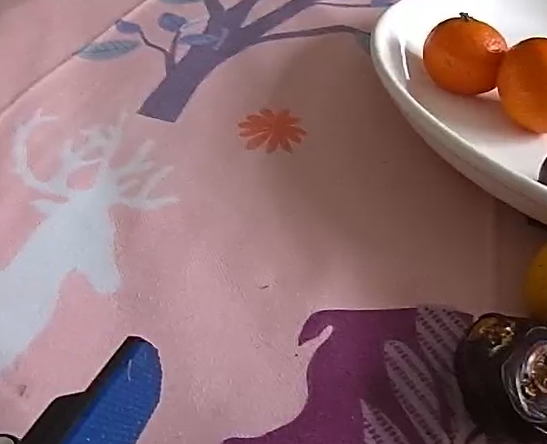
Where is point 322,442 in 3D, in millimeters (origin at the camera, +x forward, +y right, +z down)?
(143, 13, 66)

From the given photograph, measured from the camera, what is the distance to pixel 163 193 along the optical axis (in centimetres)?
21.7

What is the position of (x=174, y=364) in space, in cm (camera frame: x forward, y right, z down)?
(16.3, -3.4, 4.7)

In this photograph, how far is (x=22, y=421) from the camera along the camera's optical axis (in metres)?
0.145

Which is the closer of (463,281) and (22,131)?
(463,281)

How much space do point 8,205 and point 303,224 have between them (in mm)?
134

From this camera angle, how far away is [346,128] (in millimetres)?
243

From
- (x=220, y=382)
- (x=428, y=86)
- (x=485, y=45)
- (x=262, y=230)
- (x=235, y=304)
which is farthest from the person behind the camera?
(x=428, y=86)

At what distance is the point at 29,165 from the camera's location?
229mm

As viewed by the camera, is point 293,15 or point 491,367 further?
point 293,15

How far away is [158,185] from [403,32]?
0.155m

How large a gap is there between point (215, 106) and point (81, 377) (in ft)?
0.502

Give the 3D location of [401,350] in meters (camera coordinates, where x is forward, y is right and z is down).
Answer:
(0.164, 0.042, 0.043)

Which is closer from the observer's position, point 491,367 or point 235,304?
point 491,367

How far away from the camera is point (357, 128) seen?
24.2cm

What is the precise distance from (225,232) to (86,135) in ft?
0.327

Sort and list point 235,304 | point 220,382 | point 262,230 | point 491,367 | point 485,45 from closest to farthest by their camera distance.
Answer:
1. point 491,367
2. point 220,382
3. point 235,304
4. point 262,230
5. point 485,45

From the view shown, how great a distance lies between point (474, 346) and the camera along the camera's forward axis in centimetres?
14.2

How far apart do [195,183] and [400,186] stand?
8.8 cm

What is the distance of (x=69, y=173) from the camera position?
226mm

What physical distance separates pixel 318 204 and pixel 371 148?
4.4 cm

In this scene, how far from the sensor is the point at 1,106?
0.862 feet

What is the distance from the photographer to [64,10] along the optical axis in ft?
1.163
